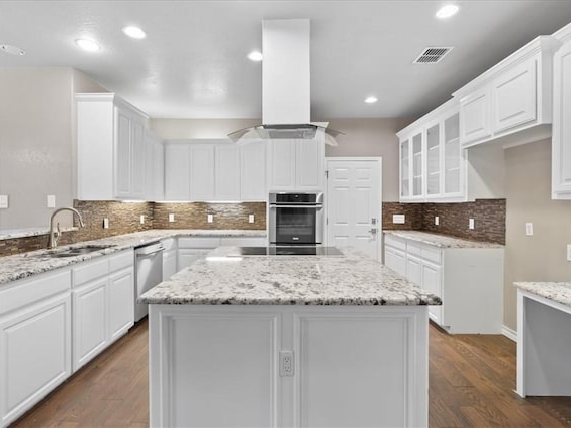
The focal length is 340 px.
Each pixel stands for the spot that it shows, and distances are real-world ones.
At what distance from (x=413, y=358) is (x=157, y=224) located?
15.2 ft

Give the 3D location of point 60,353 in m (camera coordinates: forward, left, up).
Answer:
(2.28, 1.54, -0.96)

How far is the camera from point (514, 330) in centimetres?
332

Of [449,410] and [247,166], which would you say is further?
[247,166]

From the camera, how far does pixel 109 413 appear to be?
2073mm

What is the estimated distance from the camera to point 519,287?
2.34 m

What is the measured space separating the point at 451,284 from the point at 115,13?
3.76 meters

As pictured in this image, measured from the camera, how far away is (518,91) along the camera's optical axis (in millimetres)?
2561

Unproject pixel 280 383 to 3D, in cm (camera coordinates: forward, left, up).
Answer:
(154, 2, -77)

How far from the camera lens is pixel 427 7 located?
2377 mm

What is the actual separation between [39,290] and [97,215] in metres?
1.83

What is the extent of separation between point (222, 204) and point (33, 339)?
3425 millimetres

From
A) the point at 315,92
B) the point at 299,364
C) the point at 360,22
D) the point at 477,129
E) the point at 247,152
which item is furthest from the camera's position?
the point at 247,152

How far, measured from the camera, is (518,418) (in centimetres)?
209

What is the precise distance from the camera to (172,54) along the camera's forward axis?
3.08 m

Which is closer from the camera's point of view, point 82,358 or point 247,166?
point 82,358

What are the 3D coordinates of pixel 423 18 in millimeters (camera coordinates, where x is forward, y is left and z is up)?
(2519, -1016, 1440)

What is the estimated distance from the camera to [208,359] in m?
1.54

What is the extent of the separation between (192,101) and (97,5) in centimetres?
216

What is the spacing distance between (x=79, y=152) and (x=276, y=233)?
8.18 ft

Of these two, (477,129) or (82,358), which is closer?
(82,358)

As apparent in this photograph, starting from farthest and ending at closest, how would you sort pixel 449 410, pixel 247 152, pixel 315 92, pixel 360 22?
1. pixel 247 152
2. pixel 315 92
3. pixel 360 22
4. pixel 449 410

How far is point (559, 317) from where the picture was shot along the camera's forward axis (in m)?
2.31
